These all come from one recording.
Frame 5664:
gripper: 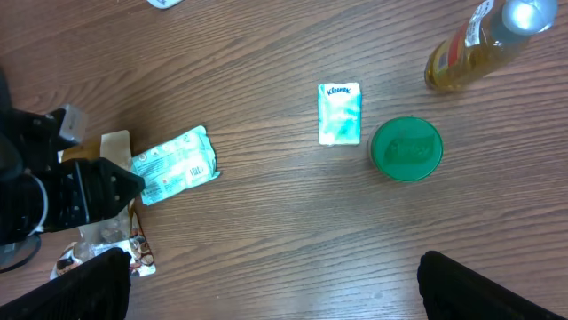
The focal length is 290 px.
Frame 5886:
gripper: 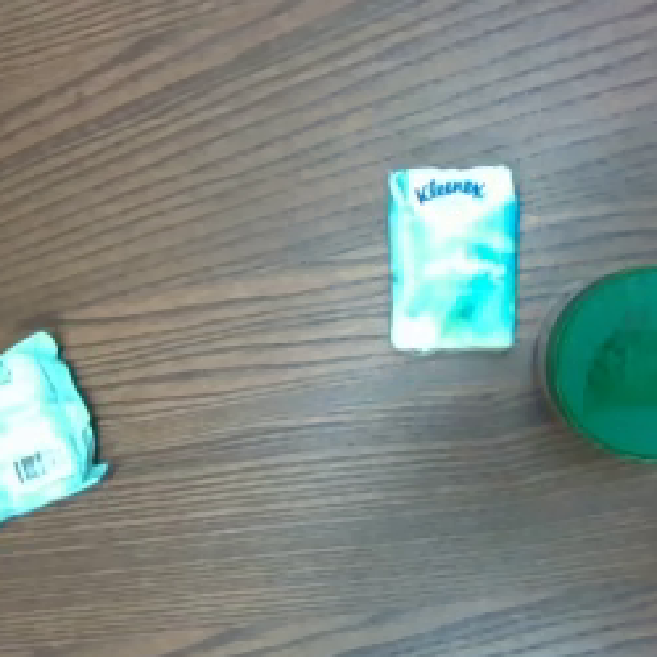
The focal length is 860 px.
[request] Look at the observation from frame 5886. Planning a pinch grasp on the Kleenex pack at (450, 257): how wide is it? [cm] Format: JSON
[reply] {"estimate_cm": 5.1}
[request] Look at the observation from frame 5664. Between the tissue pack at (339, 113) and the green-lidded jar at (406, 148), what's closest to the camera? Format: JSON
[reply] {"estimate": "green-lidded jar"}
